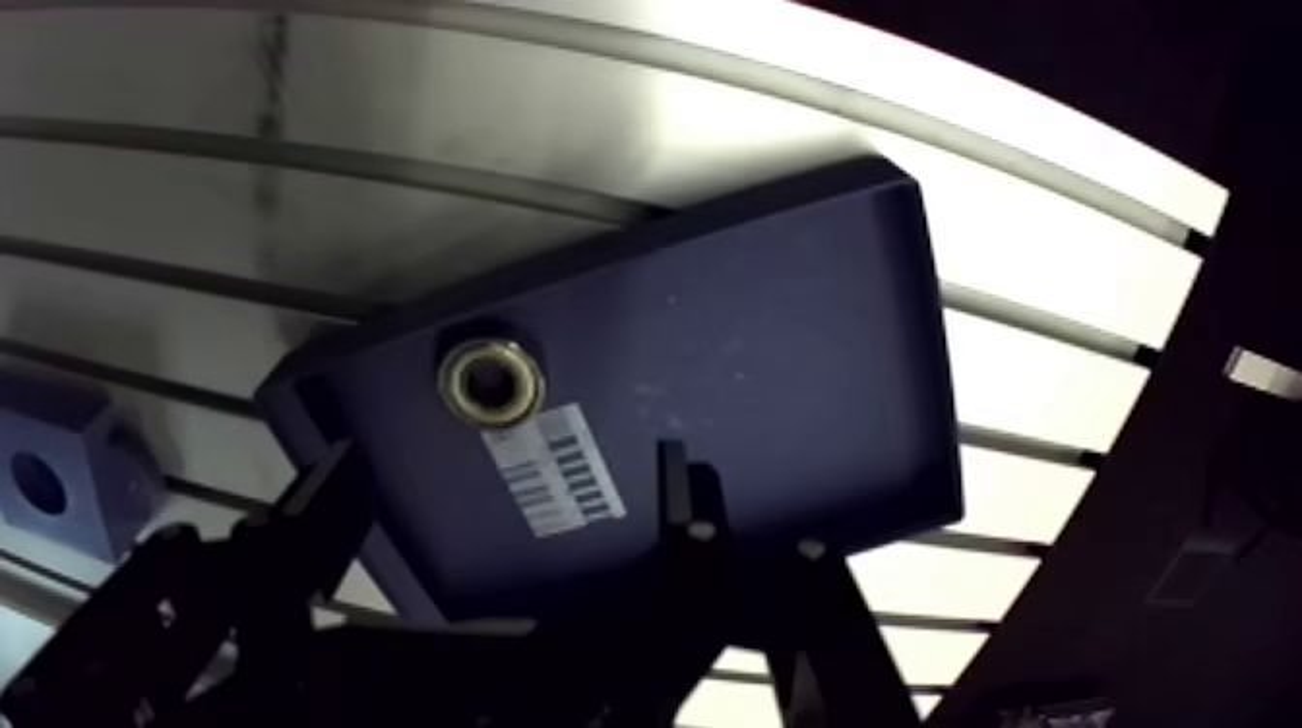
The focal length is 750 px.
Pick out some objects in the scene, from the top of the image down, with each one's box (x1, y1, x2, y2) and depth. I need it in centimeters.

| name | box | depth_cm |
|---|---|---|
| blue plastic tray | [258, 159, 961, 618] | 23.3 |
| brass ring | [438, 339, 544, 430] | 23.0 |
| blue block with hole | [0, 372, 163, 561] | 24.0 |

